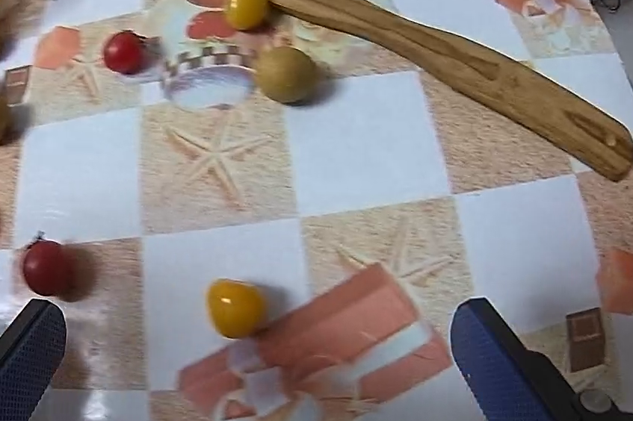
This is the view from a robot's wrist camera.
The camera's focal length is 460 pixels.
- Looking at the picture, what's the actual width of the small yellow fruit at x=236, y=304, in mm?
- About 21 mm.
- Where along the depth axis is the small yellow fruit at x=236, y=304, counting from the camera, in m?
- The camera is 0.156 m from the small yellow fruit at x=236, y=304.
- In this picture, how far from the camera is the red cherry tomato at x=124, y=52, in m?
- 0.211 m from the camera.
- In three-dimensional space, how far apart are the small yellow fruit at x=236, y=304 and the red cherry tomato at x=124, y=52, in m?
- 0.131 m
